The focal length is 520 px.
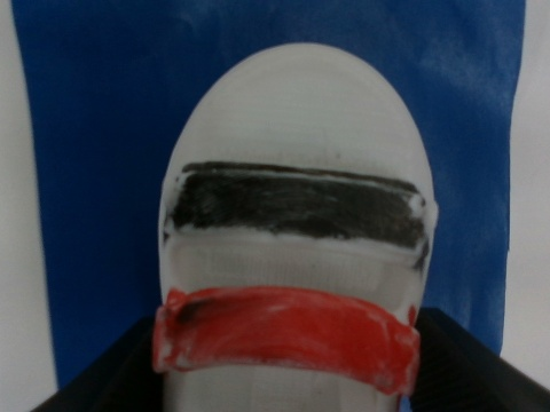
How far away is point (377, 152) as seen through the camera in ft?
0.34

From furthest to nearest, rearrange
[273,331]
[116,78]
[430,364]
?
[116,78]
[430,364]
[273,331]

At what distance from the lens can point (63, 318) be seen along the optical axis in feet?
0.52

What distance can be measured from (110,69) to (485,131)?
111 millimetres

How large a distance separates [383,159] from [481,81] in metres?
0.07

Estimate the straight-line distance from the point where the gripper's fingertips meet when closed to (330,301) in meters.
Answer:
0.03

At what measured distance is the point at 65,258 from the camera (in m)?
0.16

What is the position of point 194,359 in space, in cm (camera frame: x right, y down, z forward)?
(-1.4, 2.6, 8.8)

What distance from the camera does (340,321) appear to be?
0.09 metres

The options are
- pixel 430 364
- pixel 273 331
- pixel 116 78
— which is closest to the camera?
pixel 273 331

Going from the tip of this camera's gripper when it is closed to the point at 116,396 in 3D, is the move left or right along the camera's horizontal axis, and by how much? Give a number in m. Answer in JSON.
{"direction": "left", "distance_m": 0.032}

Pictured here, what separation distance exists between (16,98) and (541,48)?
6.06 inches

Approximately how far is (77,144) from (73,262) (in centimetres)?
3.6

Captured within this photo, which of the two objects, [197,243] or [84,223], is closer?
[197,243]

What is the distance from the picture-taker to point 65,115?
0.490ft

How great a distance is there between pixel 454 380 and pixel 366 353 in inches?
0.85

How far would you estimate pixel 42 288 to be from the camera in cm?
15.8

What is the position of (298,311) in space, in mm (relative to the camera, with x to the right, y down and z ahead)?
(4, 18, 88)

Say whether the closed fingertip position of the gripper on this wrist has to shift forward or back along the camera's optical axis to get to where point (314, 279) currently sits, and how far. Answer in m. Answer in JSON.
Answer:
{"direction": "back", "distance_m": 0.025}

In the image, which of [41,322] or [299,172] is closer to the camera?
[299,172]

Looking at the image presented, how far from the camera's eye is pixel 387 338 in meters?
0.09

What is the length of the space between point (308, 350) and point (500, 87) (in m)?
0.11

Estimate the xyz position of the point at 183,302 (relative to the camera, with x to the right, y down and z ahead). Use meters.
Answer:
(-0.016, 0.017, 0.092)

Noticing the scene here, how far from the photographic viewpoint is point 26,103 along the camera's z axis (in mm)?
149

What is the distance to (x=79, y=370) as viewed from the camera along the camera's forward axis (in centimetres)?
16.4

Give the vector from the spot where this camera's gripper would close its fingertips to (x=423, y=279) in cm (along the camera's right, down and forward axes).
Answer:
(3.8, -1.0, 3.9)

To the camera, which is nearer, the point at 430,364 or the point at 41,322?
the point at 430,364
